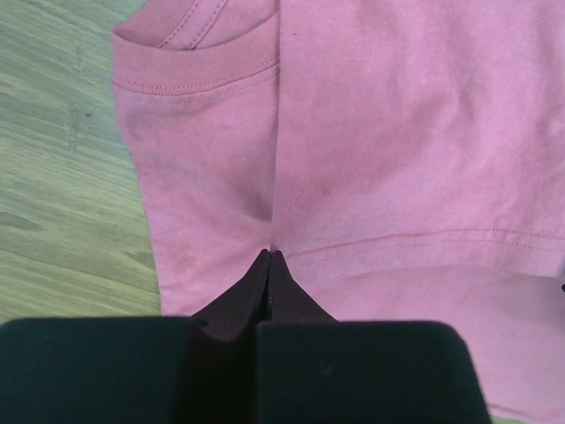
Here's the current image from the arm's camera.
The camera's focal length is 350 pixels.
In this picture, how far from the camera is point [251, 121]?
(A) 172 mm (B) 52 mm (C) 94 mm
(A)

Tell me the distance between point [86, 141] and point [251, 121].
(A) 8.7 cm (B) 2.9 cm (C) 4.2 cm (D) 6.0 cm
(A)

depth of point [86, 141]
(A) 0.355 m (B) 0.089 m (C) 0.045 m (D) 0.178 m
(D)

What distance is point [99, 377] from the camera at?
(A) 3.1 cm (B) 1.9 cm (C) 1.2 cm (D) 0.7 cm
(A)

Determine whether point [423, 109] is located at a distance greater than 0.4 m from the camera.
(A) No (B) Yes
(A)

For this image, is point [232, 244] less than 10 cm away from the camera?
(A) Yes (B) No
(B)

